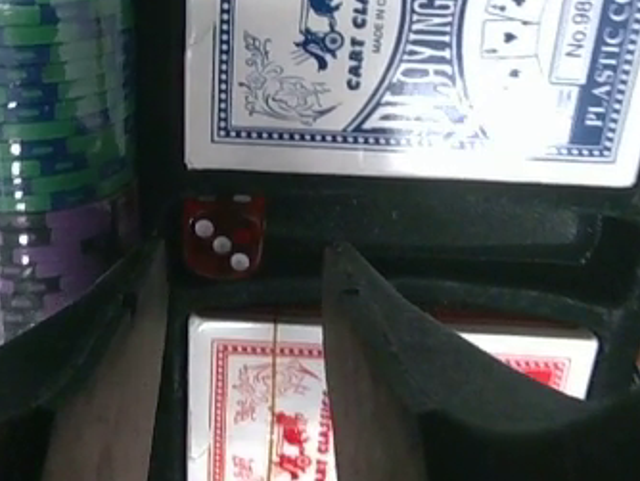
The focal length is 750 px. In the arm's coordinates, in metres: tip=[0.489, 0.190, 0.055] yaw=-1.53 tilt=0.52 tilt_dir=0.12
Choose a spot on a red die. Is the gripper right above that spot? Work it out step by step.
Red die: pixel (225, 234)
Going straight down, the gripper lands at: (245, 237)
Offset right in the picture ≈ -0.004 m
Offset up in the picture ≈ 0.001 m
Picture right, in the arm's axes = (cos(yaw), sin(yaw)) = (cos(-1.53), sin(-1.53)) = (0.041, -0.999)
Picture up, in the arm's axes = (-sin(yaw), cos(yaw)) = (0.999, 0.041)
Move = offset right · picture right + offset up · picture up = -0.004 · (0.041, -0.999) + 0.001 · (0.999, 0.041) = (0.001, 0.004) m
New position = tip + move = (0.489, 0.190) + (0.001, 0.004) = (0.490, 0.194) m
Length of the move = √(0.001² + 0.004²) = 0.004 m
Lined up (within 0.02 m)? 0.004 < 0.02, so yes
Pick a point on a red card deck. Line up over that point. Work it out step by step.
Red card deck: pixel (259, 449)
Going straight down, the gripper lands at: (245, 237)
Offset right in the picture ≈ 0.004 m
Offset up in the picture ≈ -0.055 m
Picture right, in the arm's axes = (cos(yaw), sin(yaw)) = (cos(-1.53), sin(-1.53)) = (0.041, -0.999)
Picture up, in the arm's axes = (-sin(yaw), cos(yaw)) = (0.999, 0.041)
Move = offset right · picture right + offset up · picture up = 0.004 · (0.041, -0.999) + (-0.055) · (0.999, 0.041) = (-0.055, -0.006) m
New position = tip + move = (0.489, 0.190) + (-0.055, -0.006) = (0.434, 0.184) m
Length of the move = √((-0.055)² + (-0.006)²) = 0.055 m
Already lined up (within 0.02 m)? 0.055 ≥ 0.02, so no
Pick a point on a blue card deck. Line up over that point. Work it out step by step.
Blue card deck: pixel (441, 0)
Going straight down, the gripper lands at: (245, 237)
Offset right in the picture ≈ 0.036 m
Offset up in the picture ≈ 0.051 m
Picture right, in the arm's axes = (cos(yaw), sin(yaw)) = (cos(-1.53), sin(-1.53)) = (0.041, -0.999)
Picture up, in the arm's axes = (-sin(yaw), cos(yaw)) = (0.999, 0.041)
Move = offset right · picture right + offset up · picture up = 0.036 · (0.041, -0.999) + 0.051 · (0.999, 0.041) = (0.052, -0.034) m
New position = tip + move = (0.489, 0.190) + (0.052, -0.034) = (0.541, 0.156) m
Length of the move = √(0.052² + (-0.034)²) = 0.062 m
Already lined up (within 0.02 m)? 0.062 ≥ 0.02, so no
